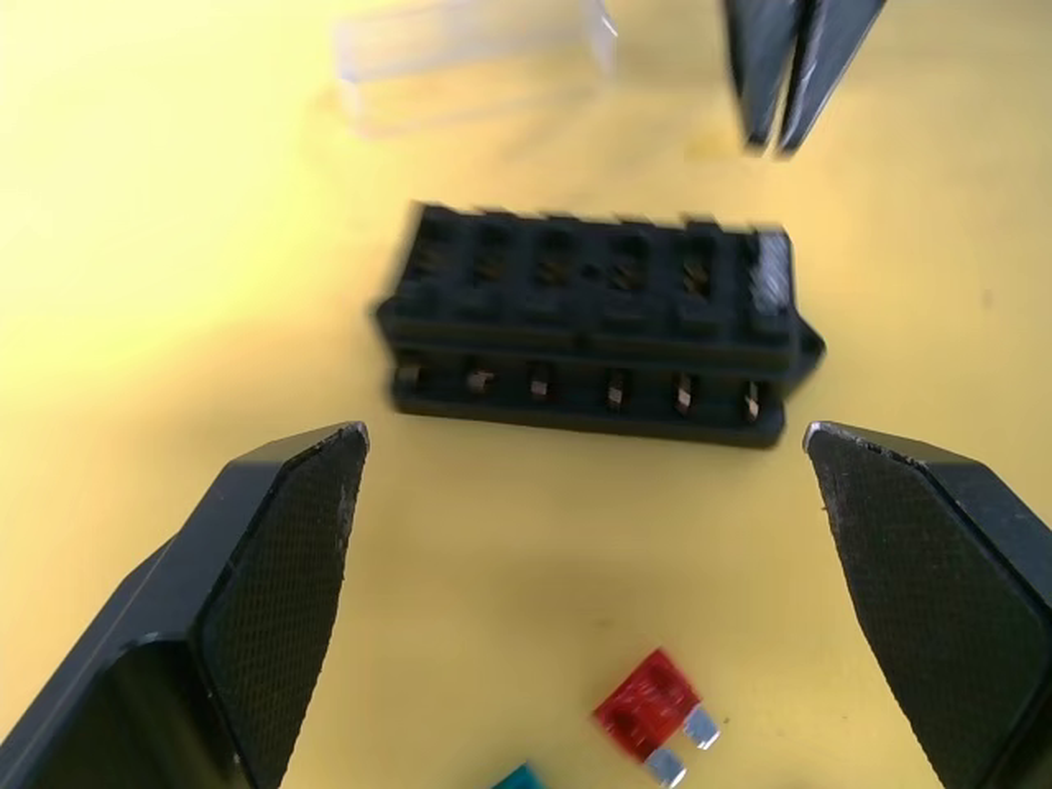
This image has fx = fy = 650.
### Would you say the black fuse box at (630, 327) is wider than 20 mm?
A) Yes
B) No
A)

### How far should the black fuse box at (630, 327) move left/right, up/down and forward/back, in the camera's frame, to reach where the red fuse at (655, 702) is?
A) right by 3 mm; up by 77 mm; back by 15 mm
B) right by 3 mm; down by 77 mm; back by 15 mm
B)

